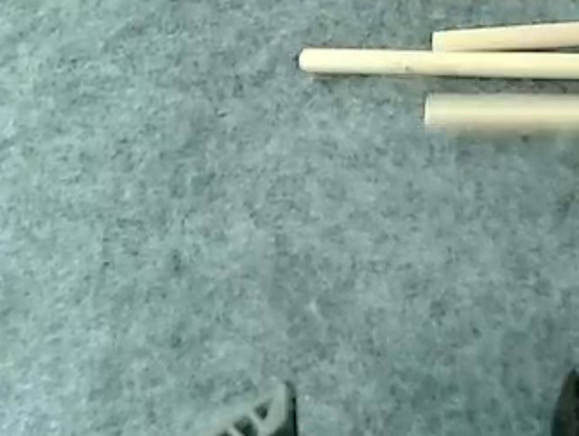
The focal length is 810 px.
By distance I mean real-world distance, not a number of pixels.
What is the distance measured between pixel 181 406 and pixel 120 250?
43 millimetres

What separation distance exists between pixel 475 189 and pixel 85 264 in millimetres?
94

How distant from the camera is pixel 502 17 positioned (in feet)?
0.636

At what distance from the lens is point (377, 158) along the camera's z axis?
0.188 m

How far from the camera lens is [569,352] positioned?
155 millimetres

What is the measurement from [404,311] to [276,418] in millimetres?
60

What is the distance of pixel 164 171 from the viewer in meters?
0.205

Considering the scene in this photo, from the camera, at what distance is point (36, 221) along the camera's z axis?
0.210 meters

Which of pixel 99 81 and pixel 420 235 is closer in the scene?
pixel 420 235

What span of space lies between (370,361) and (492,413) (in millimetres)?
28

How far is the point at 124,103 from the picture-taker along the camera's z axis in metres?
0.217

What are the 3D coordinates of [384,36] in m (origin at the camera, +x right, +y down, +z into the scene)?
(0.024, -0.045, 0.202)

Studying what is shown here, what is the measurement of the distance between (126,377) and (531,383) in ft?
0.291

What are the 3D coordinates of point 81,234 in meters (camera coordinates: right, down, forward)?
(-0.050, 0.004, 0.204)

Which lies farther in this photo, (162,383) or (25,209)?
(25,209)

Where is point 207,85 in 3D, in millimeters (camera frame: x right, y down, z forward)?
(-21, -34, 212)

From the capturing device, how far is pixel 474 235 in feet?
0.565

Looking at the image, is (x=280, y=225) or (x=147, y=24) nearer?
(x=280, y=225)

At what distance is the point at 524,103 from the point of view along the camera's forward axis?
7.09 inches

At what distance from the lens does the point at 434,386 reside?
0.529 ft
